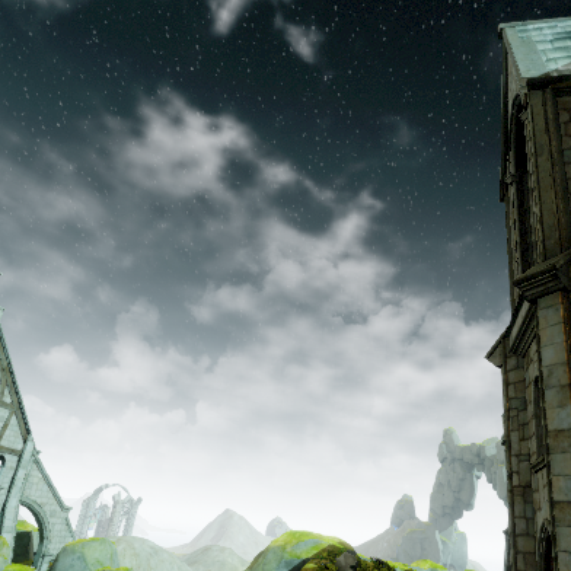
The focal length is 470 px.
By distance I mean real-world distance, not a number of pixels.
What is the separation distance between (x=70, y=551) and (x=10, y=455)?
6.76 metres

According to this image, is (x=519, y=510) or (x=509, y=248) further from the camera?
(x=509, y=248)

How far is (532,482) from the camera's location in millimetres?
10166

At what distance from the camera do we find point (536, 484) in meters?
9.73

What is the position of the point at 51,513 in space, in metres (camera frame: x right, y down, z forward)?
(-15.00, 14.98, 29.80)

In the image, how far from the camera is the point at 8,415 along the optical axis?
27.6 metres

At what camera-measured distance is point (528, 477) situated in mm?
10336

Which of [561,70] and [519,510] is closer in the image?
[519,510]

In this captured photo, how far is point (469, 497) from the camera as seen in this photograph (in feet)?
230

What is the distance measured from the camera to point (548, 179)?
10.5m

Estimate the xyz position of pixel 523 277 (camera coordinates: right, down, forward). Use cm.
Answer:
(483, -11, 911)

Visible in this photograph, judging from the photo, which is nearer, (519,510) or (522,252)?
(519,510)

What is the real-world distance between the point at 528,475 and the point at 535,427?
1.37m

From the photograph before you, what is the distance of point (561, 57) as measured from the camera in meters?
13.2

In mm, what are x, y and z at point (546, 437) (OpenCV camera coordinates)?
(4835, 2824, 7903)

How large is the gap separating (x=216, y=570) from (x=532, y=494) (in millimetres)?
64141

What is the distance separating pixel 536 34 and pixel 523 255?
7.12 meters

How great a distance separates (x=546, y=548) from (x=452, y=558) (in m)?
76.5

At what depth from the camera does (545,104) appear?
11548 mm

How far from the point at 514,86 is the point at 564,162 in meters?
4.77

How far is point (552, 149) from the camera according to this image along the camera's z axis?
1083cm
